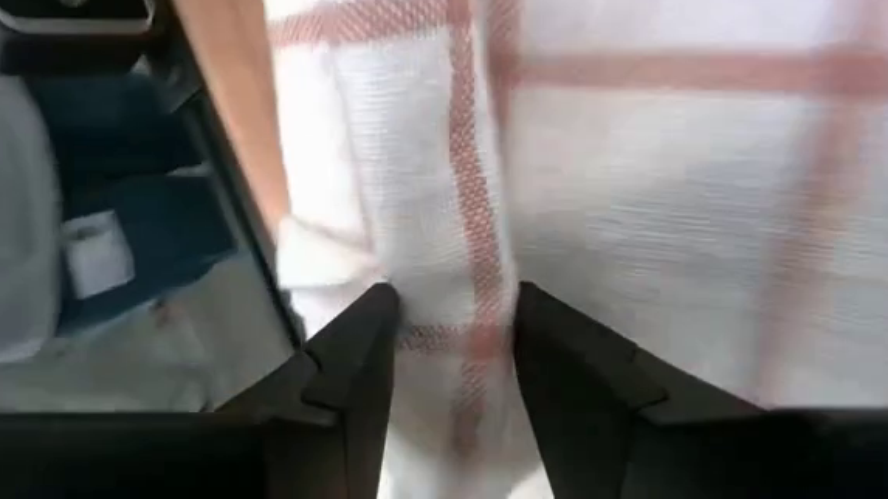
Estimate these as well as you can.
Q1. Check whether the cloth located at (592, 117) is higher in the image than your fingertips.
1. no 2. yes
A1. 2.

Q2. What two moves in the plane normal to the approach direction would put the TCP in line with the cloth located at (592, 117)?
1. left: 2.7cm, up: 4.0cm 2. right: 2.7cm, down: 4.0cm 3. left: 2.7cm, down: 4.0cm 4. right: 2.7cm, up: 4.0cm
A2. 4.

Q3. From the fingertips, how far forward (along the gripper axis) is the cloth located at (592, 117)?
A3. 0.9cm.

